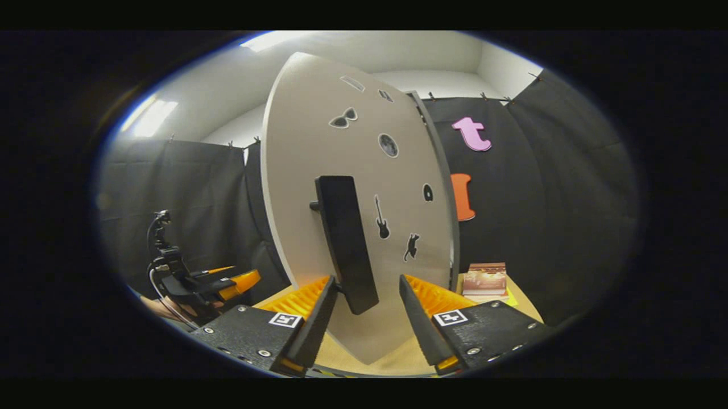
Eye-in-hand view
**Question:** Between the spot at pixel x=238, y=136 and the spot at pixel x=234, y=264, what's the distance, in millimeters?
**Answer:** 1342 millimeters

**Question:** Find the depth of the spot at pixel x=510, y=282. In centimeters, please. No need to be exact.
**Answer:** 57 centimeters

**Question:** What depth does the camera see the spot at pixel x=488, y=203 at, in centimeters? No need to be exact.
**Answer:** 86 centimeters

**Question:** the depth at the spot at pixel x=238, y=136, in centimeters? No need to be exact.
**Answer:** 131 centimeters

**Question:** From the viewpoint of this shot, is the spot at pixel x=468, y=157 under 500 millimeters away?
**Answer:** no

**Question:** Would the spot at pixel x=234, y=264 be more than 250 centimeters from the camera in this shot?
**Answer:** no

